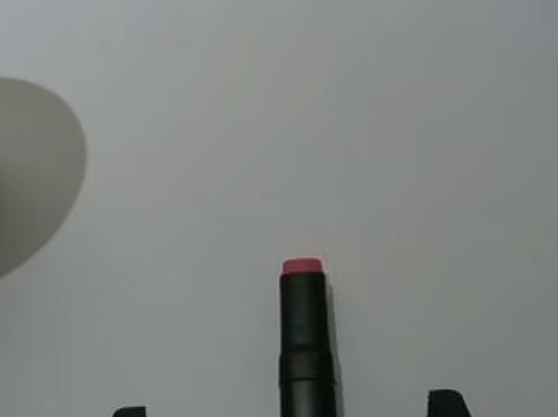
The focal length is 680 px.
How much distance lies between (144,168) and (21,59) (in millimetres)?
81

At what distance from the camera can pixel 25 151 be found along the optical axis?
25.9 centimetres

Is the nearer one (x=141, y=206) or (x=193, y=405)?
(x=193, y=405)

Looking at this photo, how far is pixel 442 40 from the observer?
0.897 feet

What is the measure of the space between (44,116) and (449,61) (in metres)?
0.161

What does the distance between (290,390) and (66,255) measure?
98mm

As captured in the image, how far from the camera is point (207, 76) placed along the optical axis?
0.274 m

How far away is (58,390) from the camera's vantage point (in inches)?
8.43

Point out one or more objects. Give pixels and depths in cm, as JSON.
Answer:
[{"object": "red-tipped pen", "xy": [304, 359], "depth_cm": 19.0}]

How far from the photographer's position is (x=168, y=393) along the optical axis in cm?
21.0

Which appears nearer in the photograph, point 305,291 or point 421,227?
point 305,291

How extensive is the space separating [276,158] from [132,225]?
5.8 cm

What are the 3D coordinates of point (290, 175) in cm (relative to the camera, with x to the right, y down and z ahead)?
(0.4, -1.2, 24.8)

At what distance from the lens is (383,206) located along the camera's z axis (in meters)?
0.240

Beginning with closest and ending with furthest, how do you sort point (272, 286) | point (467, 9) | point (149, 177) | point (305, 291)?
point (305, 291), point (272, 286), point (149, 177), point (467, 9)

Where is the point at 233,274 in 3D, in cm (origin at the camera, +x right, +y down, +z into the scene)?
(-1.6, 2.2, 23.1)

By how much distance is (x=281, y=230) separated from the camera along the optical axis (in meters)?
0.238

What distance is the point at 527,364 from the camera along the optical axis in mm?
206
